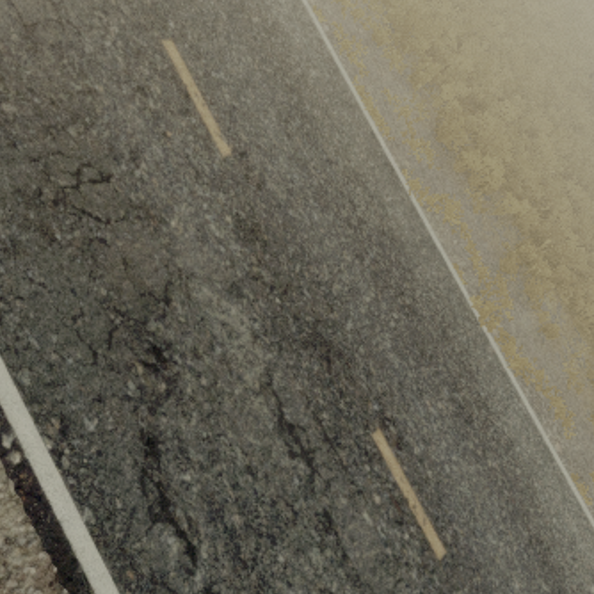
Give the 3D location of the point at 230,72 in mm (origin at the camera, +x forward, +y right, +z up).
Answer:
(7865, -964, 3252)

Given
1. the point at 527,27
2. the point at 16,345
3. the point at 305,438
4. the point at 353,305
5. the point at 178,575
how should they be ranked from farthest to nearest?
the point at 527,27, the point at 353,305, the point at 305,438, the point at 178,575, the point at 16,345

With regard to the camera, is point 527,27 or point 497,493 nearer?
point 497,493

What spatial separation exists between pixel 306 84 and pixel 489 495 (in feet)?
22.4

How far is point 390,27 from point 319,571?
1035 centimetres

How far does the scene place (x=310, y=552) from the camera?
21.3ft

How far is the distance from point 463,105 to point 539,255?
3.94m

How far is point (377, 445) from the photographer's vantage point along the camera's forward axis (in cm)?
756

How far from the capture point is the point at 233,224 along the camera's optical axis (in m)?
7.09

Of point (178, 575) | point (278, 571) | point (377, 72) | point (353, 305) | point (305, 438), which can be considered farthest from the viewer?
point (377, 72)

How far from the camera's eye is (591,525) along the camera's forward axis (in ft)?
33.9

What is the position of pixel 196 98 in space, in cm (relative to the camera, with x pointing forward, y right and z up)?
(730, -134, 266)

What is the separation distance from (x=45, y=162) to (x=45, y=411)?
8.34 feet

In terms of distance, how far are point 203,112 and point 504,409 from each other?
264 inches

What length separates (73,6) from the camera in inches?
256

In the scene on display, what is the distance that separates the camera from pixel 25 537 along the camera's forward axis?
499cm

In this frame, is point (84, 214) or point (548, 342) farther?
point (548, 342)

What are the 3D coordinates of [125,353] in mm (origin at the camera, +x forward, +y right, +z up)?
(5796, -1753, -547)

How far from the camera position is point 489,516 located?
8552 millimetres

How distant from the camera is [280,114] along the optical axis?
8.29m

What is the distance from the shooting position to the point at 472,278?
35.1 ft

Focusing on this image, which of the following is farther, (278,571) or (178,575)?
(278,571)

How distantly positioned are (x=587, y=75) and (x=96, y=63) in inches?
651
